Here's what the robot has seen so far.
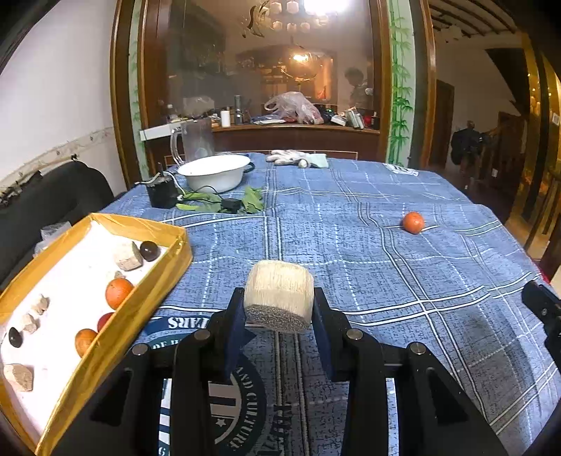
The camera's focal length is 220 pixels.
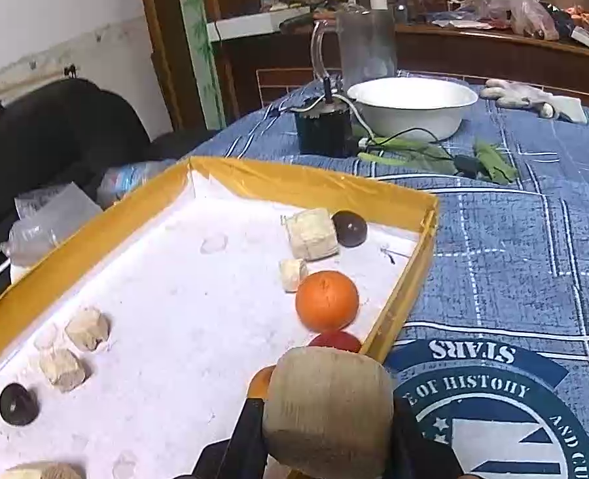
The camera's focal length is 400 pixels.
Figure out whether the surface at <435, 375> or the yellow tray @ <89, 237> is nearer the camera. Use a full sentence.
Comparing the yellow tray @ <89, 237> with the surface at <435, 375>, the nearer to the camera is the surface at <435, 375>.

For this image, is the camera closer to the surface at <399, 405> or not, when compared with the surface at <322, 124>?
Yes.

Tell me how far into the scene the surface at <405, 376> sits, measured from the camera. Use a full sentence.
Judging by eye, the surface at <405, 376> is 192 mm from the camera.

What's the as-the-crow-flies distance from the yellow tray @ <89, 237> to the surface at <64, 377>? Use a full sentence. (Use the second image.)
The Euclidean distance from the yellow tray @ <89, 237> to the surface at <64, 377> measures 122 mm.

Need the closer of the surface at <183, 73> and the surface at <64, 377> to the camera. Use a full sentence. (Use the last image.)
Measured from the camera, the closer of the surface at <183, 73> and the surface at <64, 377> is the surface at <64, 377>.

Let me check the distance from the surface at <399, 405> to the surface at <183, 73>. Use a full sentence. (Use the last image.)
distance from the surface at <399, 405> to the surface at <183, 73> is roughly 1465 mm

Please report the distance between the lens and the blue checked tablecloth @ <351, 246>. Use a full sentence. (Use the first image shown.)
Along the camera's viewing axis, the blue checked tablecloth @ <351, 246> is 261 mm out.

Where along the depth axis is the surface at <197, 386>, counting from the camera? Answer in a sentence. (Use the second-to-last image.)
The distance between the camera and the surface at <197, 386> comes out to 51 mm.

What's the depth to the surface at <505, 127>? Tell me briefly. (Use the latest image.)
The camera depth at the surface at <505, 127> is 461 mm.

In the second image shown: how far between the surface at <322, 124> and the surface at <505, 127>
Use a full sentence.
Going straight from the surface at <322, 124> to the surface at <505, 127> covers 252 mm.

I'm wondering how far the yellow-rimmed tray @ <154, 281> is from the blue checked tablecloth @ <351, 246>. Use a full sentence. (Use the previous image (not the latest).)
The blue checked tablecloth @ <351, 246> and the yellow-rimmed tray @ <154, 281> are 226 mm apart.

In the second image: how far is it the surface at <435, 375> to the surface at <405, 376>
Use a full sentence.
Taking depth into account, the surface at <435, 375> and the surface at <405, 376> are 16 mm apart.

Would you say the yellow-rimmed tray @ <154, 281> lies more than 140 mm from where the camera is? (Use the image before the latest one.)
Yes.

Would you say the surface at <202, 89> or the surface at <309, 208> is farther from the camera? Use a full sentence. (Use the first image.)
Of the surface at <202, 89> and the surface at <309, 208>, the camera is farther from the surface at <202, 89>.

